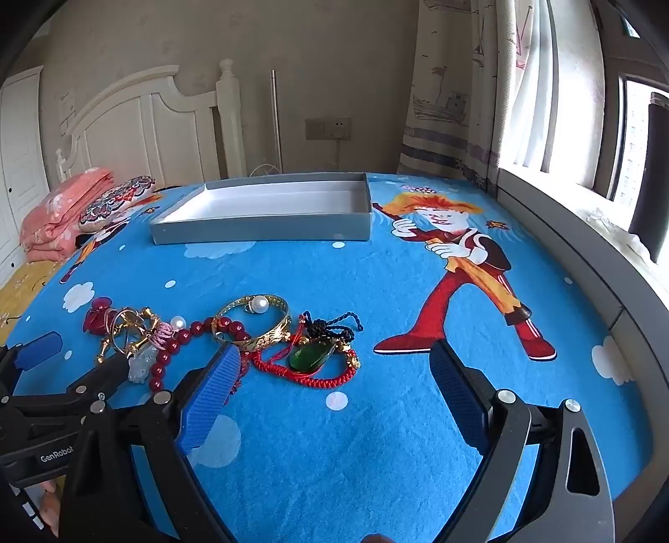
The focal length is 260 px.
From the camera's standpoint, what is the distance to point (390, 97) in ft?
2.614

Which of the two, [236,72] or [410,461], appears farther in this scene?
[236,72]

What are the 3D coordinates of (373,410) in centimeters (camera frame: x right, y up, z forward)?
(2.2, -7.7, 13.3)

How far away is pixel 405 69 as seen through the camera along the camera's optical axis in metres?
0.716

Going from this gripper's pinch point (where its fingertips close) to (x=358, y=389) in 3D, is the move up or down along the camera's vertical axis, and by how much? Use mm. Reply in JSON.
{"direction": "down", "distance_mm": 32}

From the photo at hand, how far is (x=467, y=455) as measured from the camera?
0.103m

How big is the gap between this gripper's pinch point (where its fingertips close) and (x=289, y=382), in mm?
46

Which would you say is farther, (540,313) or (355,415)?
(540,313)

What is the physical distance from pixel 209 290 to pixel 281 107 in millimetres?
927

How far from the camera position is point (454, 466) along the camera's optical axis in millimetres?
100

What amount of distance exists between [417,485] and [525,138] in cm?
63.7

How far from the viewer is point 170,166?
94.2cm

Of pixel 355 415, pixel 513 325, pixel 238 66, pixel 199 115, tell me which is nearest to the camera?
pixel 355 415

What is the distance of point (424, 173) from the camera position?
652mm

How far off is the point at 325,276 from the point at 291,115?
0.908 metres

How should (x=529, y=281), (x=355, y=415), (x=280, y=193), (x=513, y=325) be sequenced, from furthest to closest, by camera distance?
1. (x=280, y=193)
2. (x=529, y=281)
3. (x=513, y=325)
4. (x=355, y=415)

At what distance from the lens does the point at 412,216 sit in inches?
13.11

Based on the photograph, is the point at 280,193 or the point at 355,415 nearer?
the point at 355,415

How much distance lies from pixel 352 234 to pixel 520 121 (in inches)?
17.79

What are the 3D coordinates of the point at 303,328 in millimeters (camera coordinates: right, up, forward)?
(-23, -37, 181)

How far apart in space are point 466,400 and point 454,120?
2.367 ft

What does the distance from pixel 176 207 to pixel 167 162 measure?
902 millimetres

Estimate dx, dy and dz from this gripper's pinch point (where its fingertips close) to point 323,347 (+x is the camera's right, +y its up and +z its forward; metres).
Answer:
(-0.009, -0.010, 0.034)

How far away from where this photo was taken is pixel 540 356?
14.6cm

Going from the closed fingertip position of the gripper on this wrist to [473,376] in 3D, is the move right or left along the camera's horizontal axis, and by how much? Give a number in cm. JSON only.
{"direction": "right", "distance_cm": 4.8}

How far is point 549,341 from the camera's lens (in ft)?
0.513

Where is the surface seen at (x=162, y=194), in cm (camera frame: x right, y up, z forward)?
(-41.2, 19.3, 48.7)
